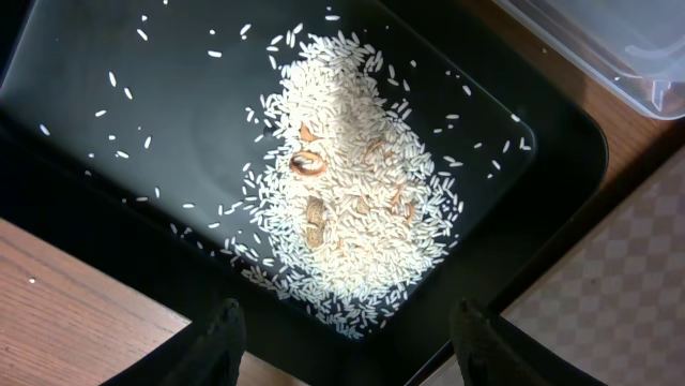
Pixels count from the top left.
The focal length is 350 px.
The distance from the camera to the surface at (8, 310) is 0.220 meters.
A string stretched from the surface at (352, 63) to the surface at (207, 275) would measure 0.142 meters.
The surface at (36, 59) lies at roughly 0.170 meters from the camera.
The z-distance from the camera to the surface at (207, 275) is 0.200 meters.
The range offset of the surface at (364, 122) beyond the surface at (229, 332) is 0.093 meters.
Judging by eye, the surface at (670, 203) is 0.196 meters from the camera.
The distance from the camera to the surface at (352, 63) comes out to 0.172 meters.
